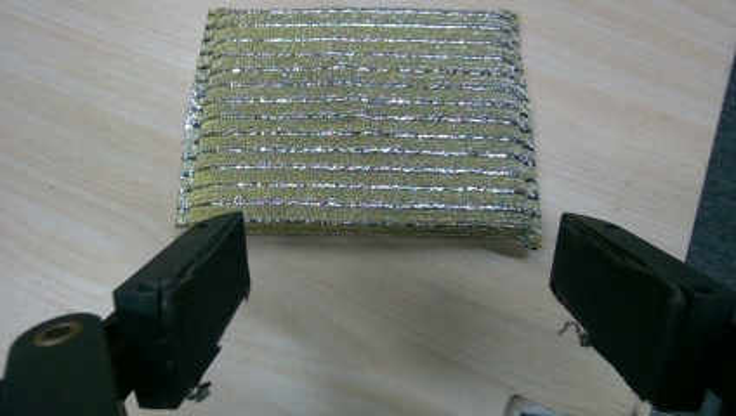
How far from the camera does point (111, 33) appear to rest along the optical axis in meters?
0.16

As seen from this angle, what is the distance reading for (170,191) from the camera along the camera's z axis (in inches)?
5.85

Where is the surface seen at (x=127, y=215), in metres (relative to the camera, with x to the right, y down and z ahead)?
(-0.094, 0.003, 0.147)

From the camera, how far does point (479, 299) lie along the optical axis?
0.14 metres

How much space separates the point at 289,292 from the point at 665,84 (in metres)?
0.17

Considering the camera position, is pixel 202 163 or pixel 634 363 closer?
pixel 634 363

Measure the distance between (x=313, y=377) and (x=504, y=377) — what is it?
67mm

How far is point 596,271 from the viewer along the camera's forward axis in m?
0.08

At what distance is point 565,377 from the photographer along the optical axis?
13.2 centimetres

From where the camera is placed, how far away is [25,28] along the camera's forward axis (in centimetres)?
16.4

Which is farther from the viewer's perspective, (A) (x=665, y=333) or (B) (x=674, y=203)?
(B) (x=674, y=203)

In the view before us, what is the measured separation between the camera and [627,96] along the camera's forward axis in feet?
0.51

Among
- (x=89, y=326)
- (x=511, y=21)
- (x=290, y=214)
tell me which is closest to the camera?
(x=89, y=326)

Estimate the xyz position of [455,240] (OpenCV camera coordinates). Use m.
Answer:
(0.033, 0.012, 0.142)

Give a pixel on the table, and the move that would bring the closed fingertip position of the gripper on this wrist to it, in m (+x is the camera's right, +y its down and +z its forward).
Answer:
(78, 130), offset (-0.128, -0.038, 0.042)

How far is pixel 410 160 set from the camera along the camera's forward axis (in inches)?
5.25

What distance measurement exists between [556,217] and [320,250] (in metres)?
0.09

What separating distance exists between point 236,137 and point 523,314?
122 mm
